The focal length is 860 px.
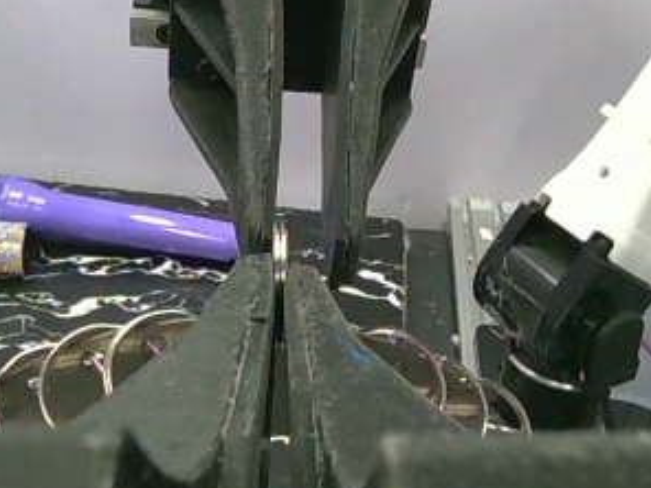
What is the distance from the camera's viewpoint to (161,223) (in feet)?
2.23

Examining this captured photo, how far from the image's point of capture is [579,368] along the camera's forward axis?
47.8cm

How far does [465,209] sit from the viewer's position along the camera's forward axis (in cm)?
79.5

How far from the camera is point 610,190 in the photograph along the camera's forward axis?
456mm

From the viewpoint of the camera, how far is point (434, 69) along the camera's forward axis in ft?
2.41

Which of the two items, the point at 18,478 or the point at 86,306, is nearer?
the point at 18,478

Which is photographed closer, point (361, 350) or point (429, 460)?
point (429, 460)

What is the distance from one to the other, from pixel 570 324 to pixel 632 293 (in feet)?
0.12

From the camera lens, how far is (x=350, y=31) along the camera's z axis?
0.17 meters

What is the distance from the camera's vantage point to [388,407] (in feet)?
0.28

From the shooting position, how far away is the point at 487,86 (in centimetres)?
73.9

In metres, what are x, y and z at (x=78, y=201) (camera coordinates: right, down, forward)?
(-0.197, -0.034, 0.679)

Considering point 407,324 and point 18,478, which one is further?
point 407,324

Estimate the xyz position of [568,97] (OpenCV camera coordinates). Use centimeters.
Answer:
(20.8, -12.6, 73.9)

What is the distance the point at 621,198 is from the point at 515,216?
0.06 m

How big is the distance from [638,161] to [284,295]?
0.36 metres

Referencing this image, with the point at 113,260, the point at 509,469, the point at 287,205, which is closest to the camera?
the point at 509,469

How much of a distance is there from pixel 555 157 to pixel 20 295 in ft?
1.52

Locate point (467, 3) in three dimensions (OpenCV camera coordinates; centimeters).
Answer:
(11.7, -19.8, 70.1)

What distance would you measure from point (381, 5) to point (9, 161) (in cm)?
70.8

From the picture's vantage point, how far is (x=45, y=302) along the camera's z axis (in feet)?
2.05

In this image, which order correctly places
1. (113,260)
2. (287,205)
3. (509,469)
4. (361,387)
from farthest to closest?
(287,205) > (113,260) > (361,387) > (509,469)

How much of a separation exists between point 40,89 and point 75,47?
0.185 ft
